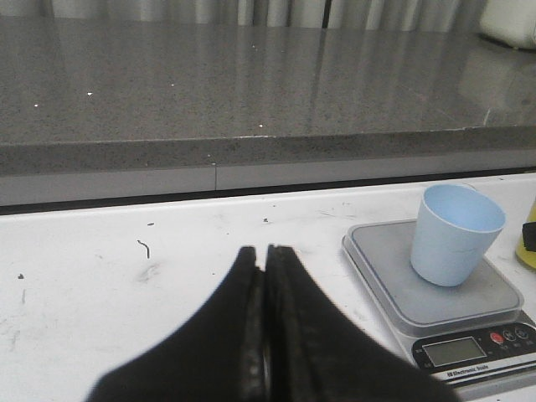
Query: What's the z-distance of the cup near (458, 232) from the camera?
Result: 366 millimeters
